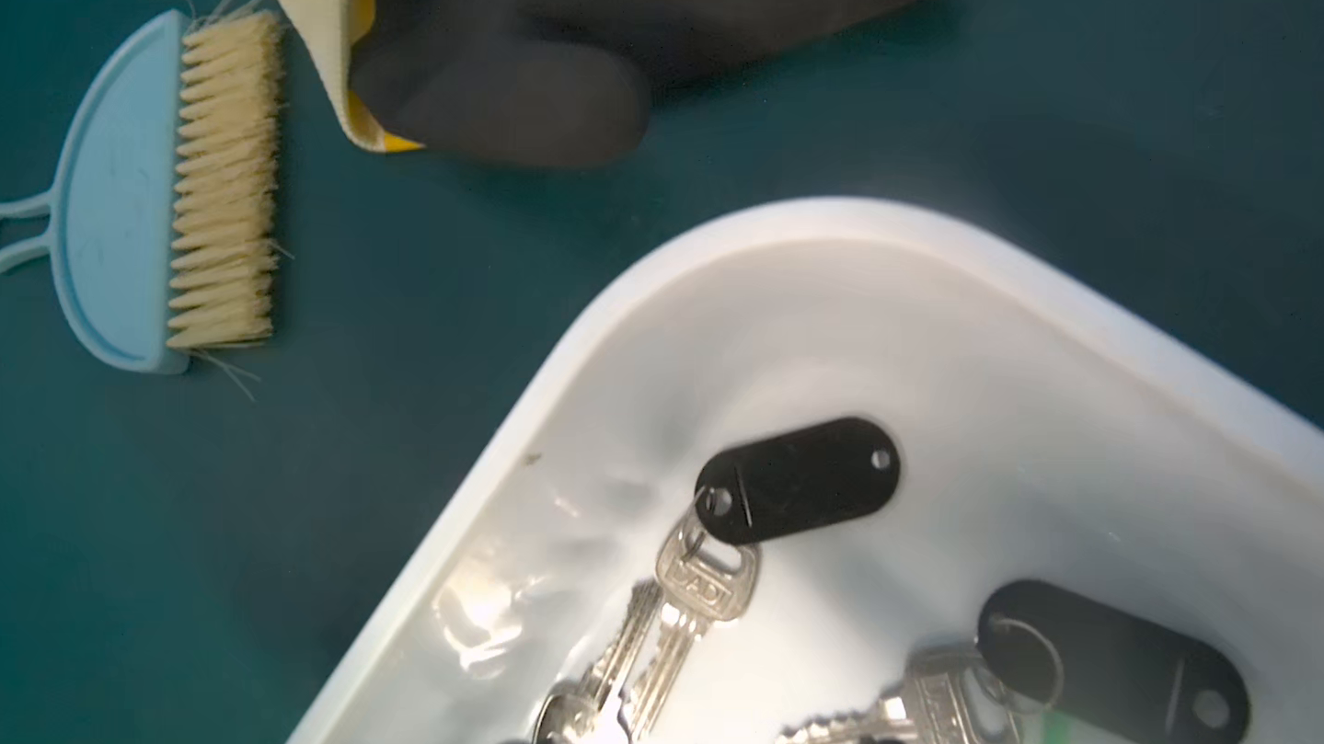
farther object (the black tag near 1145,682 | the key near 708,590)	key
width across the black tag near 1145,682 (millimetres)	21
